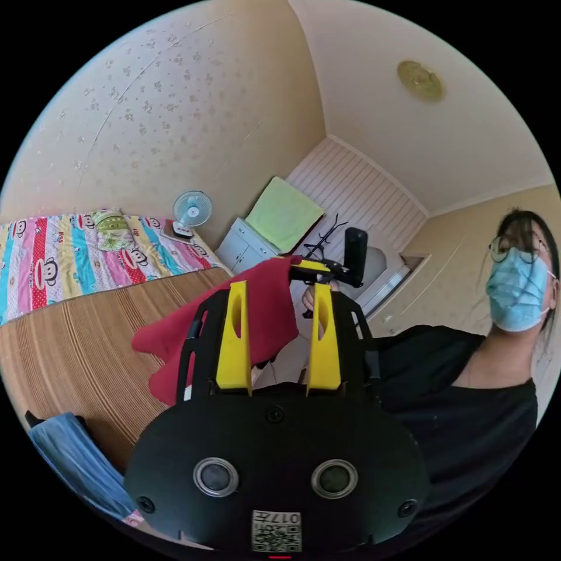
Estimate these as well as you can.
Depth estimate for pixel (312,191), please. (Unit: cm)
264.8 centimeters

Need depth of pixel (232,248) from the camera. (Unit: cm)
253.2 centimeters

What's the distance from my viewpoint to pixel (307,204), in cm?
231.4 centimeters

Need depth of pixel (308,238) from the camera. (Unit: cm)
260.5 centimeters

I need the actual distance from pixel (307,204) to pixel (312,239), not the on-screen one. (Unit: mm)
579 millimeters

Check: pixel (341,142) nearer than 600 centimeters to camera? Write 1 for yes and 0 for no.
1

